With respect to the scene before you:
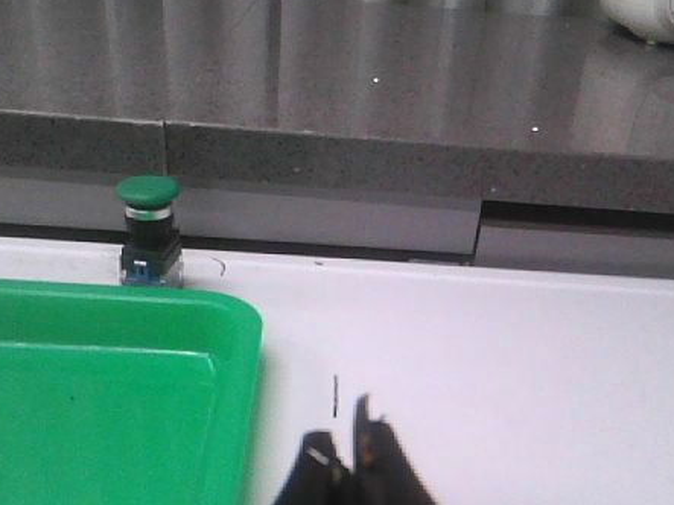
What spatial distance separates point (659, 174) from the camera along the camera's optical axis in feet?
1.72

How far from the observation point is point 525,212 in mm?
553

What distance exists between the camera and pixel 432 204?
0.55 m

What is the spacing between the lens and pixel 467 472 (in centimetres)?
36.0

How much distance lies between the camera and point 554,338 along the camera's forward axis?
0.48 metres

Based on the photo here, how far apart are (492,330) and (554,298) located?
0.07 metres

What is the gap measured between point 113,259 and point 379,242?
195mm

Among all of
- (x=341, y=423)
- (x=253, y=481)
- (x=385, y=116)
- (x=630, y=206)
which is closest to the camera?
(x=253, y=481)

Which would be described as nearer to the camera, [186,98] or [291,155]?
[291,155]

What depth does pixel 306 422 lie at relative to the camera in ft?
1.26

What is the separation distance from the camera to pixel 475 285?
1.772 ft

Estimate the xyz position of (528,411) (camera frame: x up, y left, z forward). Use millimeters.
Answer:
(-87, -105, 408)

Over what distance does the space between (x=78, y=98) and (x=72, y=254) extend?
0.372ft

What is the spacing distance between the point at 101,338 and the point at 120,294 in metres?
0.03

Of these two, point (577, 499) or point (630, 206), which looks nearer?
point (577, 499)

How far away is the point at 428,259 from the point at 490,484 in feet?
0.79

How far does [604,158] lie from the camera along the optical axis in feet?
1.70

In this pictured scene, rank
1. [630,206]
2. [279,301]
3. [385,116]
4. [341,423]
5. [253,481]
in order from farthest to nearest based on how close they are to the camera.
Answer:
[385,116], [630,206], [279,301], [341,423], [253,481]

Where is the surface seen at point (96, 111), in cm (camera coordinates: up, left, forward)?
(9.6, 16.5, 52.1)

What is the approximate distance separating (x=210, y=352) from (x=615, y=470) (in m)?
0.22

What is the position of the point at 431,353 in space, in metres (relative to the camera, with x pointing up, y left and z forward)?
(-0.062, -0.057, 0.453)

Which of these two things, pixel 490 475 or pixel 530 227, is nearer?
pixel 490 475

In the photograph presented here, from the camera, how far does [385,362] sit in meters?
0.44
